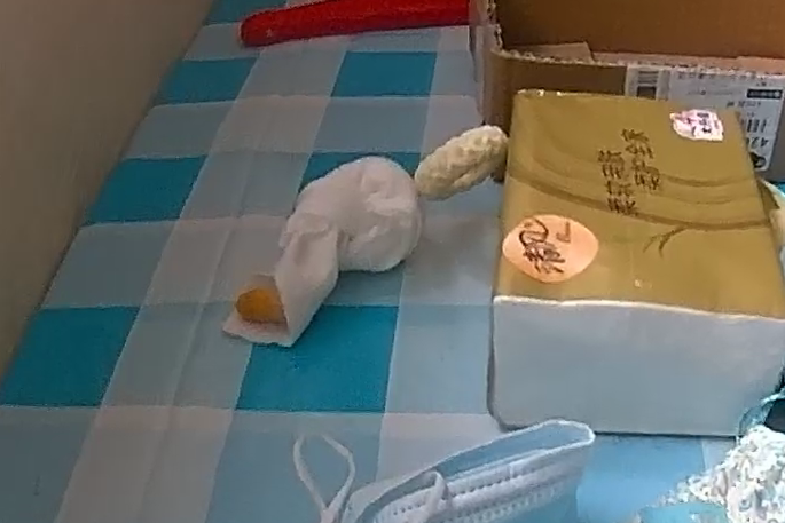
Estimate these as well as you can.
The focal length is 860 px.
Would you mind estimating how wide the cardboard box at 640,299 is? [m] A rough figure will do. Approximately 0.09 metres.
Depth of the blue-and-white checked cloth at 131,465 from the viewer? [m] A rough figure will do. Approximately 0.28 metres.
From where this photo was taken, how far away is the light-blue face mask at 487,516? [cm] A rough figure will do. Approximately 23 centimetres.
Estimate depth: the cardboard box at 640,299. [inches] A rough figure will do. Approximately 10 inches.
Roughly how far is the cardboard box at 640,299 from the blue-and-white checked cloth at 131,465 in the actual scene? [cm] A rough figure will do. Approximately 18 centimetres.
